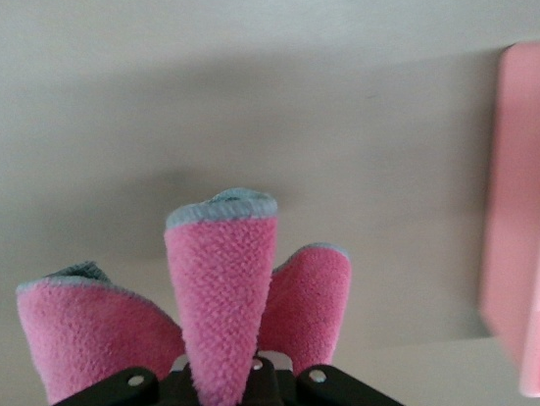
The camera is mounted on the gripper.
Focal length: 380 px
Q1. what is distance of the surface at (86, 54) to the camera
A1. 332 mm

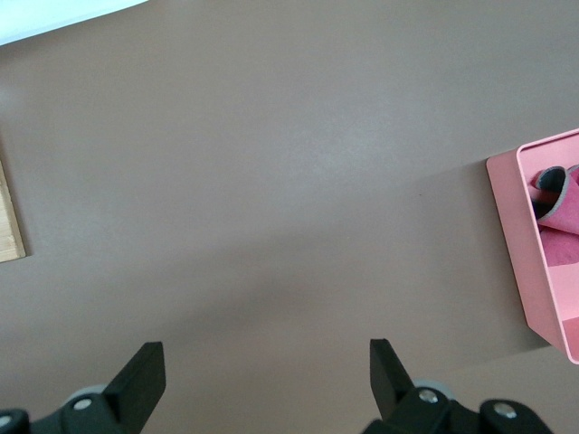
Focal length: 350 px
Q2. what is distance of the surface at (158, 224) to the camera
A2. 597 mm

